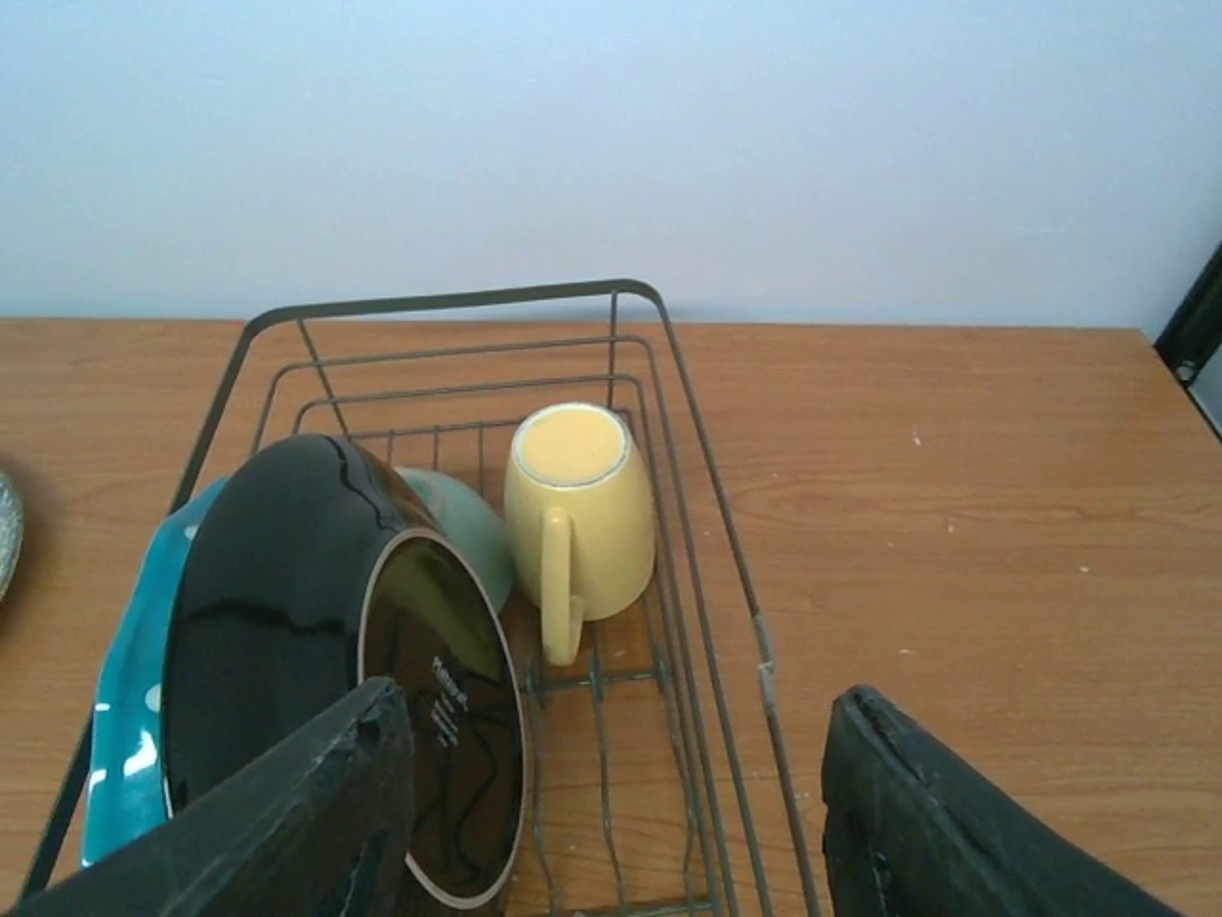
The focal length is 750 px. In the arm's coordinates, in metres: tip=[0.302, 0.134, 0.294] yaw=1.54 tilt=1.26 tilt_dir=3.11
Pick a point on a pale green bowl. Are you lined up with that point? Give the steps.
Pale green bowl: pixel (468, 532)
Spot straight below the gripper: below the image
Error right in the image ~ -0.082 m
Error up in the image ~ 0.205 m
Image right, in the arm's axes = (cos(yaw), sin(yaw)) = (cos(1.54), sin(1.54)) = (0.031, 1.000)
Image up, in the arm's axes = (-sin(yaw), cos(yaw)) = (-1.000, 0.031)
Move = error right * image right + error up * image up = -0.082 * (0.031, 1.000) + 0.205 * (-1.000, 0.031) = (-0.208, -0.076) m
New position = tip + move = (0.302, 0.134) + (-0.208, -0.076) = (0.094, 0.058) m
Length of the move = sqrt((-0.208)**2 + (-0.076)**2) = 0.221 m
Lined up (within 0.02 m)? 0.221 >= 0.02, so no
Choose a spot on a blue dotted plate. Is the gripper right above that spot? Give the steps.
Blue dotted plate: pixel (119, 736)
Spot straight below the gripper: below the image
Error right in the image ~ -0.133 m
Error up in the image ~ 0.039 m
Image right, in the arm's axes = (cos(yaw), sin(yaw)) = (cos(1.54), sin(1.54)) = (0.031, 1.000)
Image up, in the arm's axes = (-sin(yaw), cos(yaw)) = (-1.000, 0.031)
Move = error right * image right + error up * image up = -0.133 * (0.031, 1.000) + 0.039 * (-1.000, 0.031) = (-0.043, -0.132) m
New position = tip + move = (0.302, 0.134) + (-0.043, -0.132) = (0.259, 0.002) m
Length of the move = sqrt((-0.043)**2 + (-0.132)**2) = 0.139 m
Lined up (within 0.02 m)? 0.139 >= 0.02, so no
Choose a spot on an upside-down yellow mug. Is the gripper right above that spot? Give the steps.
Upside-down yellow mug: pixel (579, 501)
Spot straight below the gripper: below the image
Error right in the image ~ -0.021 m
Error up in the image ~ 0.185 m
Image right, in the arm's axes = (cos(yaw), sin(yaw)) = (cos(1.54), sin(1.54)) = (0.031, 1.000)
Image up, in the arm's axes = (-sin(yaw), cos(yaw)) = (-1.000, 0.031)
Move = error right * image right + error up * image up = -0.021 * (0.031, 1.000) + 0.185 * (-1.000, 0.031) = (-0.186, -0.015) m
New position = tip + move = (0.302, 0.134) + (-0.186, -0.015) = (0.116, 0.119) m
Length of the move = sqrt((-0.186)**2 + (-0.015)**2) = 0.187 m
Lined up (within 0.02 m)? 0.187 >= 0.02, so no
